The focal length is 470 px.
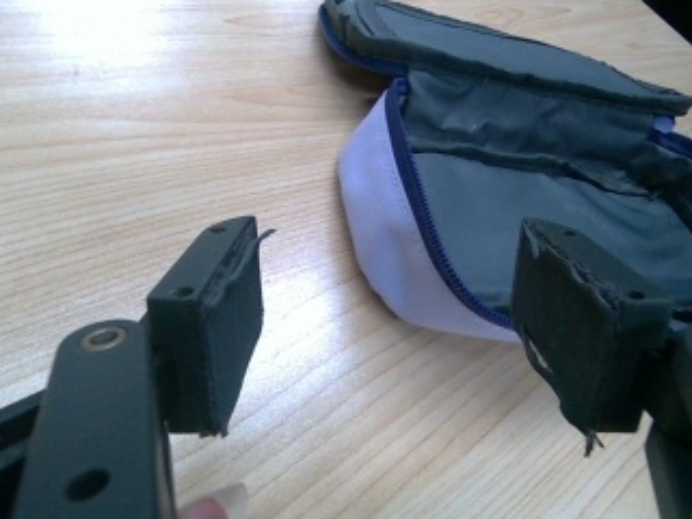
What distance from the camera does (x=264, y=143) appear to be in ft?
0.691

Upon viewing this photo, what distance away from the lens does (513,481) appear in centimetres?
16.3

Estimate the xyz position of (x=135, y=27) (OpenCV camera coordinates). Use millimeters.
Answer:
(-100, -110, 224)

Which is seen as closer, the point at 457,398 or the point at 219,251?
the point at 219,251

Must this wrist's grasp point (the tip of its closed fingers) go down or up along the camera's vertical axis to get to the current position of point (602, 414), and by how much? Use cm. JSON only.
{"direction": "down", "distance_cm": 3.0}

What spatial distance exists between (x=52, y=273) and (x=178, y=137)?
0.247 ft

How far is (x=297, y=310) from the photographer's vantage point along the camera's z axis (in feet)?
0.566

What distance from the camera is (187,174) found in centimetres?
18.9

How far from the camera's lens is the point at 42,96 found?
18.7 cm

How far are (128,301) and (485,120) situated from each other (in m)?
0.189

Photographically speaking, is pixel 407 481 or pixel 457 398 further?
pixel 457 398

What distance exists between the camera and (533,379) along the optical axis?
0.620 ft

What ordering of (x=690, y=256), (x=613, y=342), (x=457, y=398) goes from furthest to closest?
(x=690, y=256)
(x=457, y=398)
(x=613, y=342)

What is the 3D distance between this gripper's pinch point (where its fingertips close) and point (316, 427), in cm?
7.6

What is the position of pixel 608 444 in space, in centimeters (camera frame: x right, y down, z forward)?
(10.5, 7.4, 18.4)

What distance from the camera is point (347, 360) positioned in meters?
0.168

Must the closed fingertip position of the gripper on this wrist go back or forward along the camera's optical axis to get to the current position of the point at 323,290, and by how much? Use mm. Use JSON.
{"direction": "forward", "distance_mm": 73}

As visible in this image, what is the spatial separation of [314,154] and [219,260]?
142 mm

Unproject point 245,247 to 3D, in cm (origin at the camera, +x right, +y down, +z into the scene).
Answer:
(-2.0, -0.2, 9.5)

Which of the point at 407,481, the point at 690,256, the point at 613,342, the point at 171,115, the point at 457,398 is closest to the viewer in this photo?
the point at 613,342

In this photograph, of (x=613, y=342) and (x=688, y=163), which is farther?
(x=688, y=163)

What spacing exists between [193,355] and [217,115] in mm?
160

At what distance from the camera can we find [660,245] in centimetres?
24.6

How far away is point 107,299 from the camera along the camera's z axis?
154 millimetres

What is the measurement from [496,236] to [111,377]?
181mm

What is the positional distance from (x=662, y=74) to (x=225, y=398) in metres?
0.481

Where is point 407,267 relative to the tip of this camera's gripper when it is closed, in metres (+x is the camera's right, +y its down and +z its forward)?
(0.014, 0.007, 0.055)
